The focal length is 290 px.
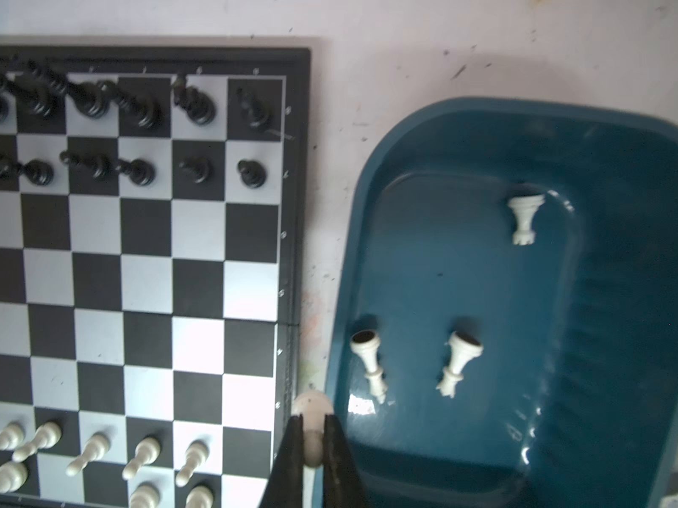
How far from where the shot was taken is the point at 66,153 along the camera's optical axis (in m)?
0.154

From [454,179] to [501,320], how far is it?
95 millimetres

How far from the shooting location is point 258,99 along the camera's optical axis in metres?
0.175

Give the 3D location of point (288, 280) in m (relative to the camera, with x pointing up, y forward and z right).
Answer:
(-0.017, 0.182, -0.034)

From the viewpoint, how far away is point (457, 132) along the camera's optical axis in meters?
0.153

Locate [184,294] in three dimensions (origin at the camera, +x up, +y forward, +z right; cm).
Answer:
(-2.6, 18.2, -10.5)

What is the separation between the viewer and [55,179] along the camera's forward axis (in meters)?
0.176

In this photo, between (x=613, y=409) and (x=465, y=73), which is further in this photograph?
(x=465, y=73)

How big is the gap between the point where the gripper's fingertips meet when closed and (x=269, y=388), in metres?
0.107

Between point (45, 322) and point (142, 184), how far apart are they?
119mm

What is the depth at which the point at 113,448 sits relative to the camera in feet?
0.613

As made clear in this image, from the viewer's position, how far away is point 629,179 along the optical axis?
0.539 ft

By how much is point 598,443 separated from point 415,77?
0.761ft

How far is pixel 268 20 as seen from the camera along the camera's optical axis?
0.193 metres

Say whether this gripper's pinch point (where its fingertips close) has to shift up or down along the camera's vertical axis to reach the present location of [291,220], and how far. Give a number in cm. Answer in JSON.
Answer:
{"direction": "up", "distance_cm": 7.5}

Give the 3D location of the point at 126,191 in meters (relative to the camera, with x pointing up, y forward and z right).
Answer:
(0.039, 0.177, -0.140)

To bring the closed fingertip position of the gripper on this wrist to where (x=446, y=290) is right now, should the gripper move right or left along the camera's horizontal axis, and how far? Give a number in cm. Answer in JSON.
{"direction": "right", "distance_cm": 8.3}

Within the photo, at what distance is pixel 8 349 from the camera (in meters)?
0.181

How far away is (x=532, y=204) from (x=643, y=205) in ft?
0.151

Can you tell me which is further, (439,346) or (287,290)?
(439,346)

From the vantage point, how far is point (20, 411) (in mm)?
184

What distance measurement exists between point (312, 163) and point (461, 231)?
0.110 metres

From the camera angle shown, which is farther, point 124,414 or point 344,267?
point 124,414

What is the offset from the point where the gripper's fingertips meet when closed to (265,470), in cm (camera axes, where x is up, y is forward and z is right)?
(-8.9, 9.9, -4.2)

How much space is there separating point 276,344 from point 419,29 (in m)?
0.213
